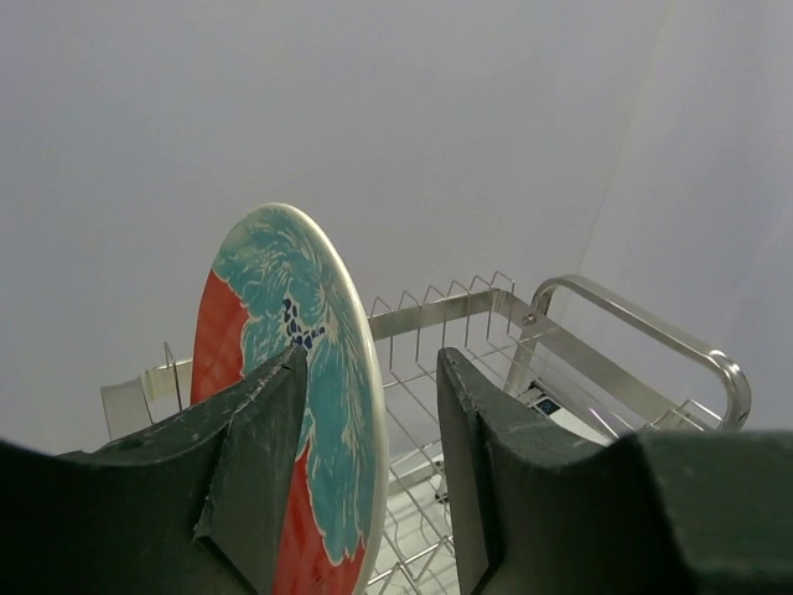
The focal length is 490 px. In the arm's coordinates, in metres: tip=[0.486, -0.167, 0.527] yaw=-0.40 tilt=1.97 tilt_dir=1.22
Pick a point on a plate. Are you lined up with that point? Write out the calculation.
Plate: at (279, 290)
Spot straight below the gripper: (349, 540)
Offset right in the picture: about -0.050 m
Offset up in the picture: about 0.111 m
Picture right, in the arm's axes = (cos(yaw), sin(yaw)) = (cos(-0.40), sin(-0.40)) = (0.921, -0.389)
Picture up, in the arm's axes = (-sin(yaw), cos(yaw)) = (0.389, 0.921)
Move = offset right * picture right + offset up * picture up = -0.050 * (0.921, -0.389) + 0.111 * (0.389, 0.921) = (-0.003, 0.122) m
Target = tip + move = (0.486, -0.167) + (-0.003, 0.122) = (0.483, -0.045) m
Length of the move = sqrt((-0.003)^2 + 0.122^2) = 0.122 m
Lined up (within 0.02 m)? 0.122 >= 0.02, so no
